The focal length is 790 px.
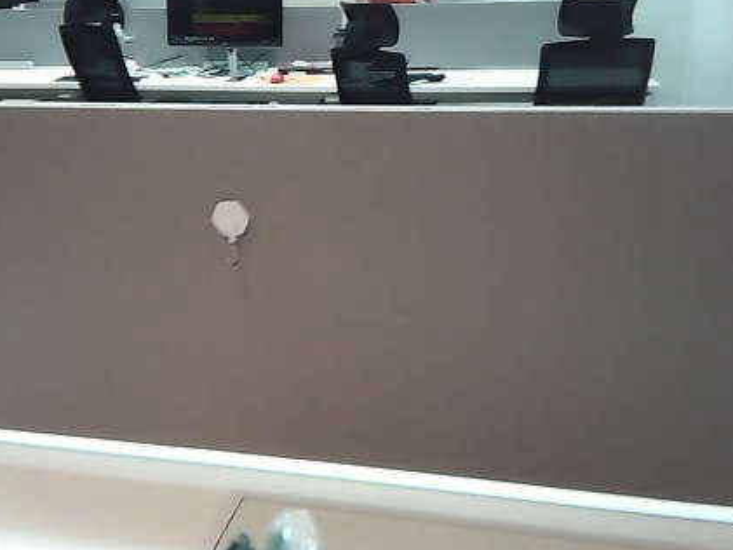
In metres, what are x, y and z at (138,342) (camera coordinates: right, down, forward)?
(-0.206, 0.061, 0.713)

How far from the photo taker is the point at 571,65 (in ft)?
9.761

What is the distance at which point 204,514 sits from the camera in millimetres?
690

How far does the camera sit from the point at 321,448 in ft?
2.353

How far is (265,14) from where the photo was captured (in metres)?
4.042

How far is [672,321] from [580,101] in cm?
258.6

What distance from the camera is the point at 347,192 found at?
0.625 m

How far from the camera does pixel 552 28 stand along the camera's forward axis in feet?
13.409

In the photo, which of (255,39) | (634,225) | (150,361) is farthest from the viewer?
(255,39)

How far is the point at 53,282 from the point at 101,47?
2.632 meters

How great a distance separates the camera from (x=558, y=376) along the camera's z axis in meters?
0.650

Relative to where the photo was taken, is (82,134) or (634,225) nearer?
(634,225)

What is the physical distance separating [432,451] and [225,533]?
0.188 metres

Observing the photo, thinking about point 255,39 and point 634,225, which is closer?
point 634,225

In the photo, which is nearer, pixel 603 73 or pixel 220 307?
pixel 220 307

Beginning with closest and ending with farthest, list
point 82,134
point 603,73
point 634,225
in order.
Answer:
point 634,225 → point 82,134 → point 603,73

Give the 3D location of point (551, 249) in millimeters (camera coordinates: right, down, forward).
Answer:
(141, -20, 612)

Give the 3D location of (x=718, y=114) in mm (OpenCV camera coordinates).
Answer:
(243, -112, 555)

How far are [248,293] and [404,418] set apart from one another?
17.3 cm

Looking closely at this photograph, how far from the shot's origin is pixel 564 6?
287.7 cm

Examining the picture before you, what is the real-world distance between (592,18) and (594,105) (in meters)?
0.324

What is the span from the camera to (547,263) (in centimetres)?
61.7

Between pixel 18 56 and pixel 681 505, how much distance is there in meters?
4.571
